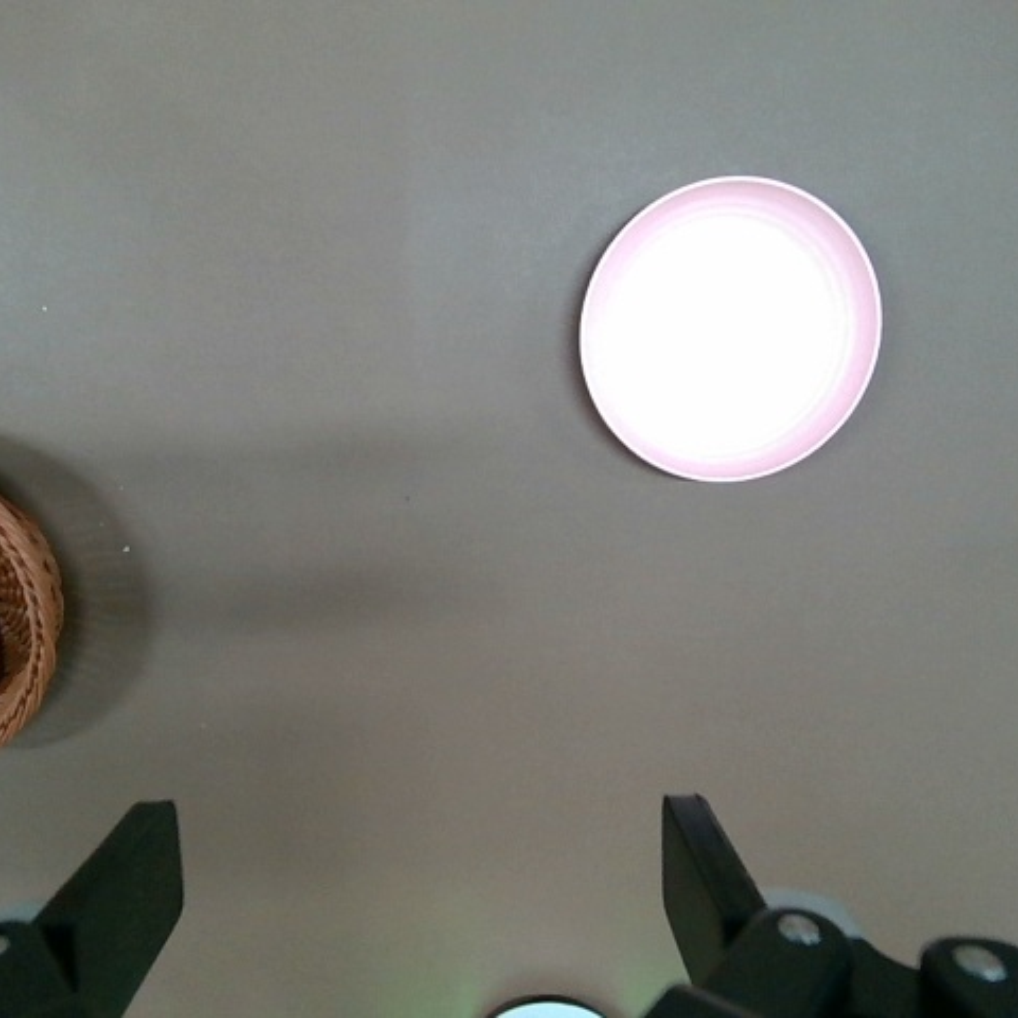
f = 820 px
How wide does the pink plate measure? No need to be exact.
20 centimeters.

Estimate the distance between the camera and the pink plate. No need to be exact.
55 centimeters.

